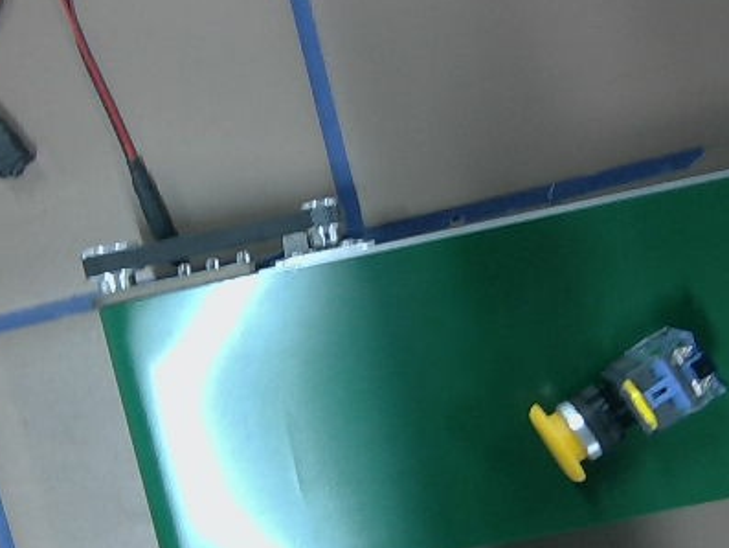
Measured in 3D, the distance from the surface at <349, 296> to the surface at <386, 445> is 0.072 meters.
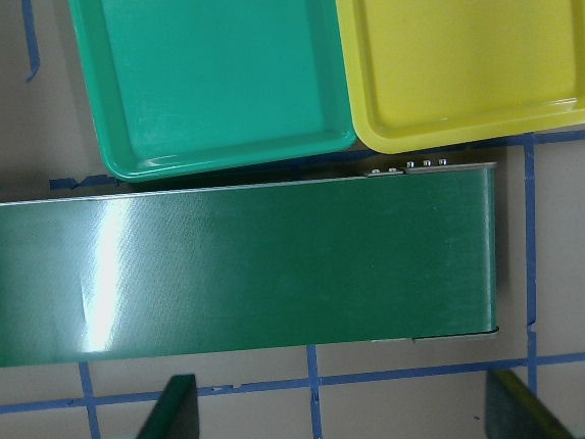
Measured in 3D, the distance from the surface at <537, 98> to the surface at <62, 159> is 0.476 meters.
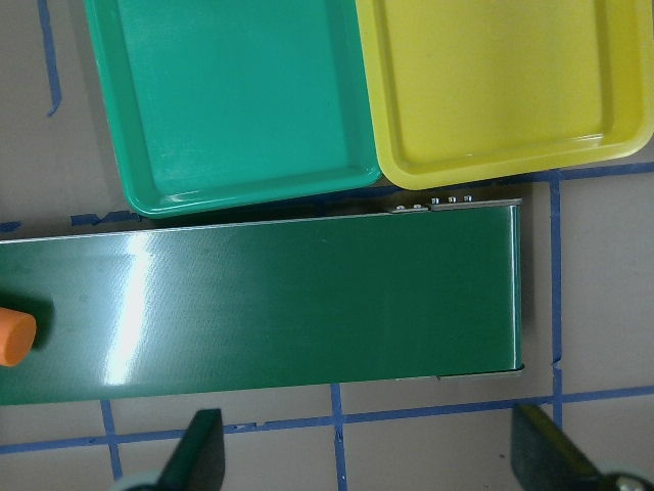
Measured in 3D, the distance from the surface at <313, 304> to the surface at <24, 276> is 0.253 meters.
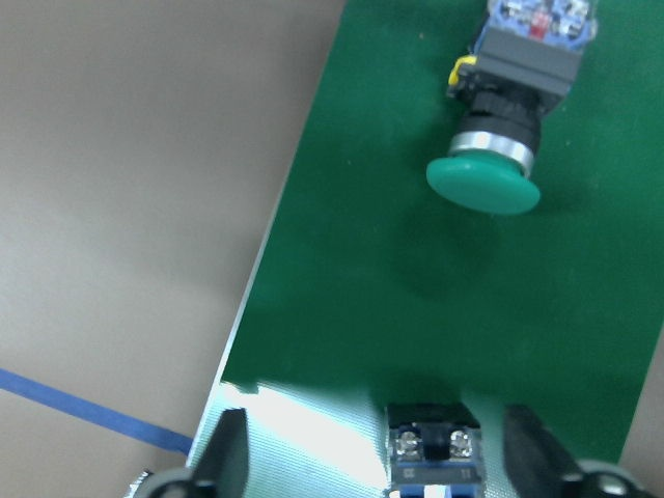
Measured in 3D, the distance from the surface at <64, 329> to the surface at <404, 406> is 0.188 meters.
